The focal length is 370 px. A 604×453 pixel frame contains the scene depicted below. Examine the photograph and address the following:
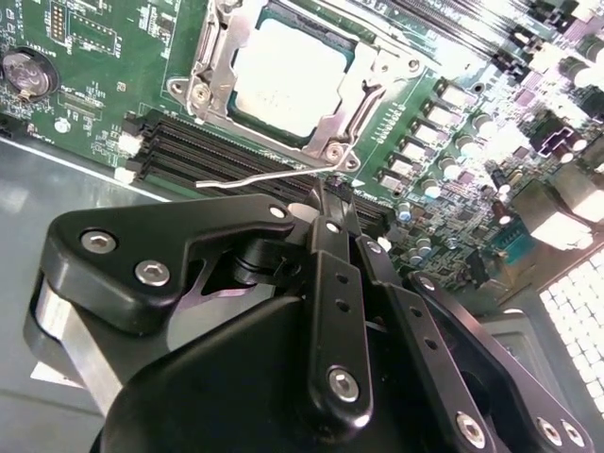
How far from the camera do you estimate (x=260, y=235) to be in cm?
10.8

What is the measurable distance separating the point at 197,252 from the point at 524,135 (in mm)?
169

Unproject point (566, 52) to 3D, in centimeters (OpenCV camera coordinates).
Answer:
(11.1, -7.2, 15.5)

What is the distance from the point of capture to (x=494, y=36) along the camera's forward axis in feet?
0.496

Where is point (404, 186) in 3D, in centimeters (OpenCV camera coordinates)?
(5.7, -2.1, 20.5)

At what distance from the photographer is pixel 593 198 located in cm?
17.0

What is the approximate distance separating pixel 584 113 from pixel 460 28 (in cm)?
7.5

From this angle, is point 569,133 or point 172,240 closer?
point 172,240

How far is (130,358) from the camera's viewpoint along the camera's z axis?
6.6 centimetres

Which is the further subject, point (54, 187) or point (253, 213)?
point (54, 187)

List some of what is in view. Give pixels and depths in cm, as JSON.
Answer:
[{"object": "cpu cover", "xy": [377, 79], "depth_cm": 16.4}]

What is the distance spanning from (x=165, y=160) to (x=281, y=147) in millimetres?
64

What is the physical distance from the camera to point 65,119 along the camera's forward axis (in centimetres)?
19.3

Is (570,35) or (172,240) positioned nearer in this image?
(172,240)

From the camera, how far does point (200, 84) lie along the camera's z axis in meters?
0.170

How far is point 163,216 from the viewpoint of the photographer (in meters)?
0.090

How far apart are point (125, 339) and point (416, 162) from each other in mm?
164

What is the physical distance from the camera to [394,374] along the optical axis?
0.081m
